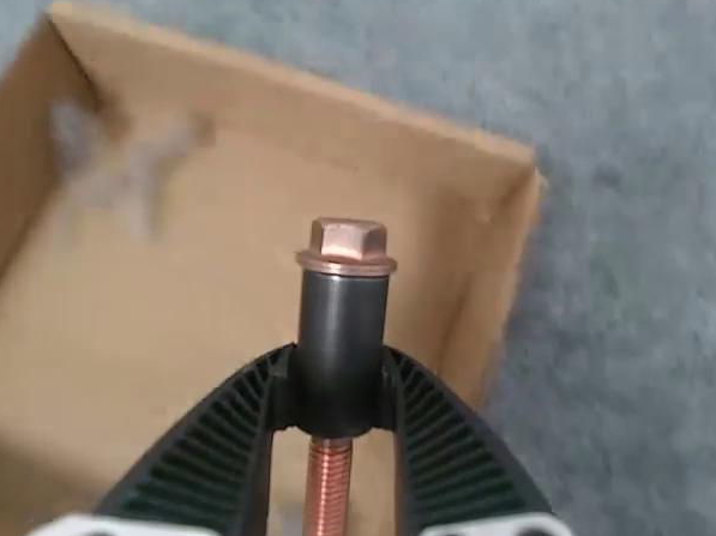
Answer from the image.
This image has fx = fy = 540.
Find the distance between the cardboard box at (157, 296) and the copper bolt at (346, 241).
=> 116 mm
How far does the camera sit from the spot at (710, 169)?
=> 212 mm
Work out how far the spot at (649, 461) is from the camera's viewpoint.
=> 178 mm
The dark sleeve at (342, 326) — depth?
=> 113 mm
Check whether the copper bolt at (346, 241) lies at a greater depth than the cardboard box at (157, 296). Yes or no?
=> No
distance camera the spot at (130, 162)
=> 216 mm
